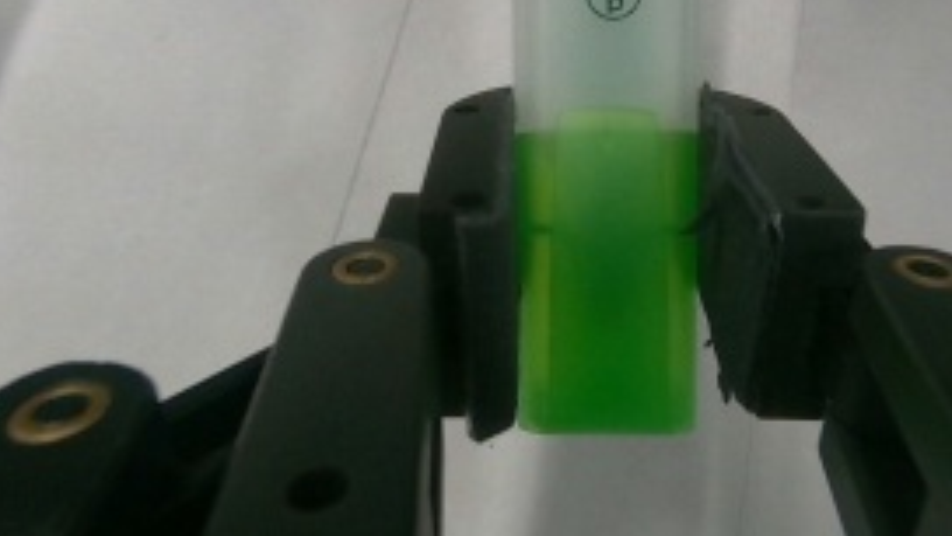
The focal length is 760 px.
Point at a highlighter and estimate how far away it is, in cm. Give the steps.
Pixel: (610, 71)
Opposite edges: (516, 120), (694, 120)
Apparent size = 694 - 516 = 178 px
True size ≈ 2.2 cm
Distance = focal length × true size / apparent size = 760 × 2.2 / 178 = 9.4 cm
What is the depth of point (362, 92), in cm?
17.2
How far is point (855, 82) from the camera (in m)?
0.176
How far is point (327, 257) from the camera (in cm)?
8.0
